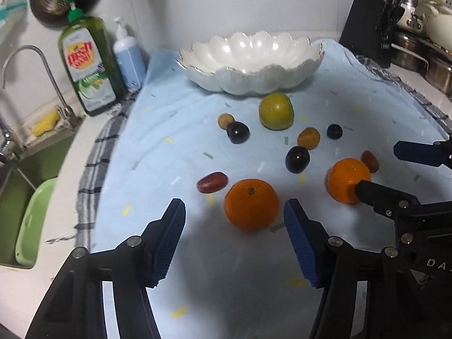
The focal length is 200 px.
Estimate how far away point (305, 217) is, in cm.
9.4
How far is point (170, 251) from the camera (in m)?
0.09
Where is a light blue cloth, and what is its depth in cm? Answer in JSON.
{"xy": [233, 286], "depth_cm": 13.0}
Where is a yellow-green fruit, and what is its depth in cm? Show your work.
Position in the image: (275, 110)
Edges: (272, 93), (279, 129)
Apparent size = √((279 - 272)² + (129 - 93)²) = 37 px
Physical size ≈ 4.7 cm
Depth = focal length × physical size / apparent size = 200 × 4.7 / 37 = 25.4 cm
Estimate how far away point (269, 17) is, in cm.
45.8
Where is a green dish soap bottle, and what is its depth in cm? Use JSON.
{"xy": [87, 56], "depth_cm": 29.4}
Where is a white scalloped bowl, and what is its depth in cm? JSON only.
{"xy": [242, 74], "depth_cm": 26.5}
